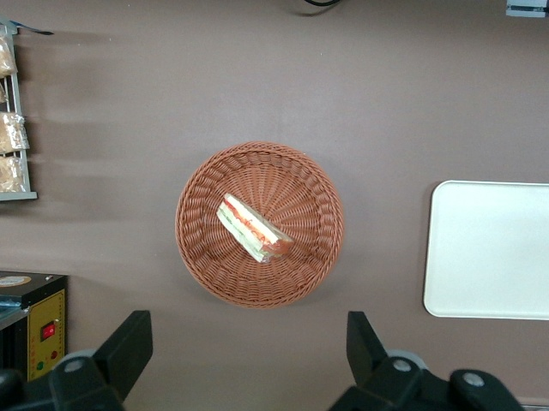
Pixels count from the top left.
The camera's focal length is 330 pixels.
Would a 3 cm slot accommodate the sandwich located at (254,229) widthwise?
nope

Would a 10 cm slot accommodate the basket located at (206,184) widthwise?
nope

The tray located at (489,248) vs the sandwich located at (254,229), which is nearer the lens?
The sandwich, by the look of it.

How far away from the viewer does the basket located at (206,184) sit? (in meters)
0.598 m.

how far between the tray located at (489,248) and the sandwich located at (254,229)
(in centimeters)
Best guess: 46.2 cm.

